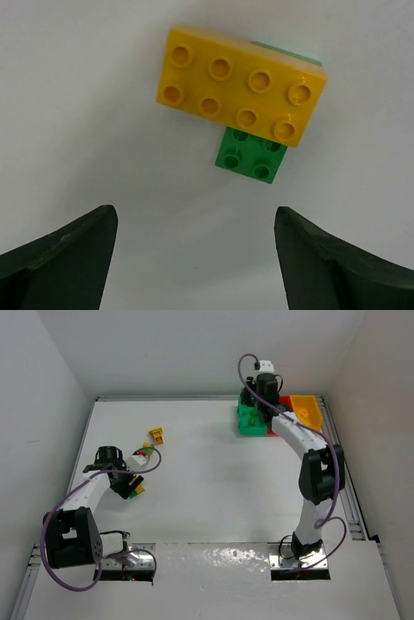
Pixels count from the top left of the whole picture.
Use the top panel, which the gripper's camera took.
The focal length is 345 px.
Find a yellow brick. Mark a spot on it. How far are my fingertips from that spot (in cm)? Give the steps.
Where the fingertips would meet: at (193, 213), depth ≈ 14.9 cm
Yellow brick: at (242, 84), depth ≈ 13.5 cm
Forward = object depth - fingertip depth = 13.5 - 14.9 = -1.4 cm
Right of the fingertips ≈ 2.0 cm
Down from the fingertips ≈ -5.2 cm
Distance = √(forward² + right² + down²) = √((-1.4)² + 2.0² + (-5.2)²) = 5.7 cm
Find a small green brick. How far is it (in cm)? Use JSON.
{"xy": [250, 156], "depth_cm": 17.2}
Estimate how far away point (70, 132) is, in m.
0.20
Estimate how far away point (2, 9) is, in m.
0.17
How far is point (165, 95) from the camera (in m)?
0.14
